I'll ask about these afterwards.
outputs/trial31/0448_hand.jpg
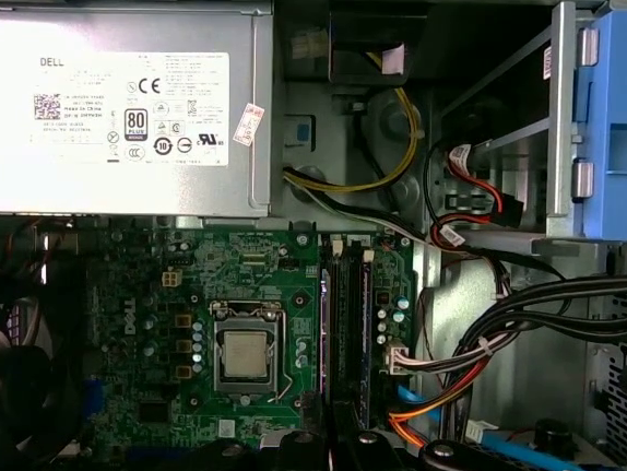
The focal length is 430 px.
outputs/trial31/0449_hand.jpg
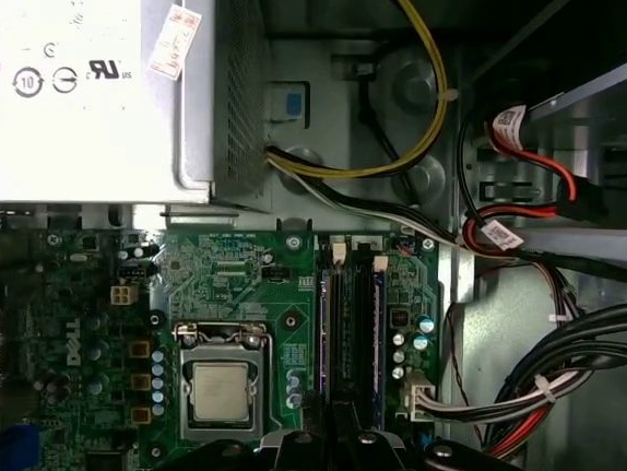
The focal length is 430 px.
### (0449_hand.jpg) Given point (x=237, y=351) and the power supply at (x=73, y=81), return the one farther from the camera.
Point (x=237, y=351).

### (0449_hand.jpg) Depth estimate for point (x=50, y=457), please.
Approximately 23.6 centimetres.

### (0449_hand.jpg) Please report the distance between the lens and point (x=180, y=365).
Approximately 23.1 centimetres.

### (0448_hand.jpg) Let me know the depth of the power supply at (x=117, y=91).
Approximately 16.1 centimetres.

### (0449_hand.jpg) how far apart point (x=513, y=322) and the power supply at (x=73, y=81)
Approximately 25.0 centimetres.

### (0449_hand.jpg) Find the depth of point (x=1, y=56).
Approximately 9.2 centimetres.

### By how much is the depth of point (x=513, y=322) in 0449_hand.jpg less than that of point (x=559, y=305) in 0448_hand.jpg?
4.3 centimetres.

